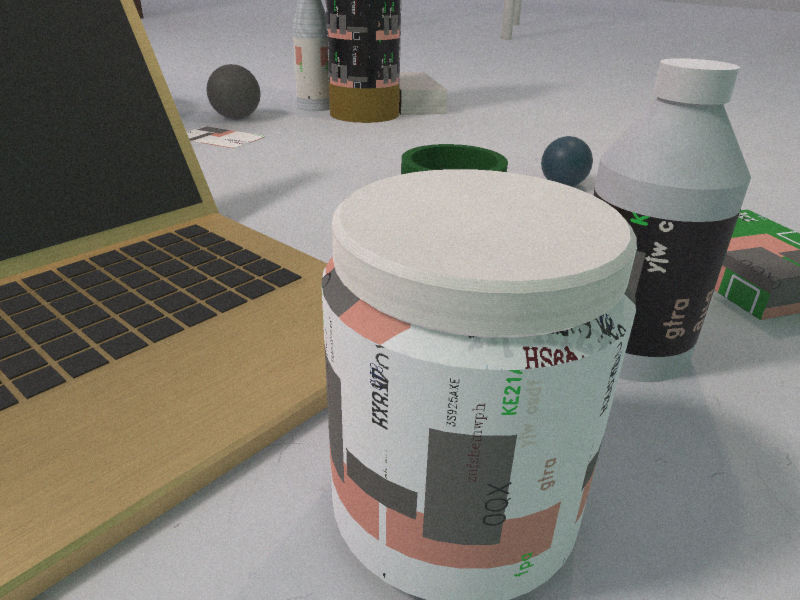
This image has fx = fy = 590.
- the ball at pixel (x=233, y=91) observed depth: 0.675 metres
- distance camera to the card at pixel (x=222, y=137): 0.642 metres
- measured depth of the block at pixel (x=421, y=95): 0.747 metres
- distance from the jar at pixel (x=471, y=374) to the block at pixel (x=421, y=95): 0.671 metres
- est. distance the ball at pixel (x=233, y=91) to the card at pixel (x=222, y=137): 0.070 metres
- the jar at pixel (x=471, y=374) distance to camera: 0.135 metres
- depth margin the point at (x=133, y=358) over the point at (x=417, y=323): 0.136 metres
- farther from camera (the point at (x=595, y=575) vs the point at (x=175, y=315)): the point at (x=175, y=315)
